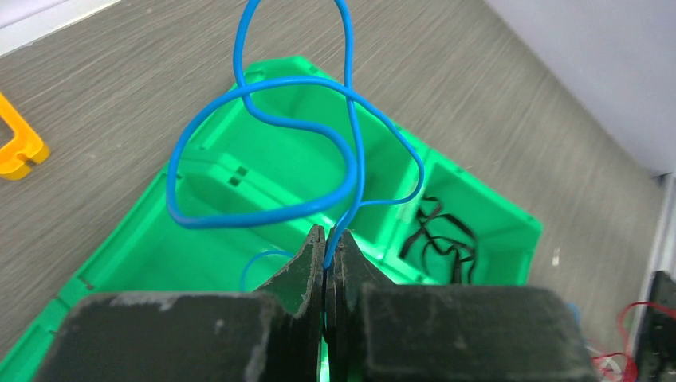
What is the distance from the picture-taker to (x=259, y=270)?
0.304 m

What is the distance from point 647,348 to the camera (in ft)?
1.475

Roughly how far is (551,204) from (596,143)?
0.180 metres

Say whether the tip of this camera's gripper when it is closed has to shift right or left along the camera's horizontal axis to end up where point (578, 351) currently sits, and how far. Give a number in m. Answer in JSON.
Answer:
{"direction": "right", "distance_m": 0.025}

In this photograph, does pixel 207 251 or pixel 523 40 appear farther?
pixel 523 40

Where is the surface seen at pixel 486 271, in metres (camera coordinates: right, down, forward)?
(0.169, 0.091, 0.391)

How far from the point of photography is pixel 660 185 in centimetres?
60.0

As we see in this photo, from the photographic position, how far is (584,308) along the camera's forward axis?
0.440m

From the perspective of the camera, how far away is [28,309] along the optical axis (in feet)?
0.793

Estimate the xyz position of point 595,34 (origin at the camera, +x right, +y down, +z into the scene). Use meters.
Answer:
(0.403, -0.246, 0.532)

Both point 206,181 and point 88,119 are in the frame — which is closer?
point 206,181

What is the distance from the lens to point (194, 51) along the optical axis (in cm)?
34.4

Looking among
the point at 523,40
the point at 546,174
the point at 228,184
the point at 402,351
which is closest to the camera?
the point at 402,351

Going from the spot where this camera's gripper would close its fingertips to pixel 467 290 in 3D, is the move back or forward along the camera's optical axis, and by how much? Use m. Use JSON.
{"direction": "back", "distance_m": 0.115}

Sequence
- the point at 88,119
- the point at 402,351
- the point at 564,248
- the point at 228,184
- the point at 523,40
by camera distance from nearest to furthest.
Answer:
1. the point at 402,351
2. the point at 228,184
3. the point at 88,119
4. the point at 564,248
5. the point at 523,40

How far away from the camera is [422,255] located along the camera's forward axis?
1.194 feet

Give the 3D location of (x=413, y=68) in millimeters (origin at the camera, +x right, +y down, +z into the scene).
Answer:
(98, -162, 449)

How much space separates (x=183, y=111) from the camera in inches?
12.69

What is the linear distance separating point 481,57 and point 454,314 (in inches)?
21.91

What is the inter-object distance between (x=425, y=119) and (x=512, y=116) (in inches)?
6.28

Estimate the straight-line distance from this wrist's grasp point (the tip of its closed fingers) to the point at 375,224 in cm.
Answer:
14.6

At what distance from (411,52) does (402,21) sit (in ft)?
0.157

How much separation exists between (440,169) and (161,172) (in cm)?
23.8

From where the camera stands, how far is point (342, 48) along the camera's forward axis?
414 millimetres

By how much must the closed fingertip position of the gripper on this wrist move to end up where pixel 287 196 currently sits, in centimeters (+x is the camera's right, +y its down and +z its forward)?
(-3.4, -1.5, 10.3)

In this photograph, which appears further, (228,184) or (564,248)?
(564,248)

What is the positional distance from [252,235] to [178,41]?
0.209 metres
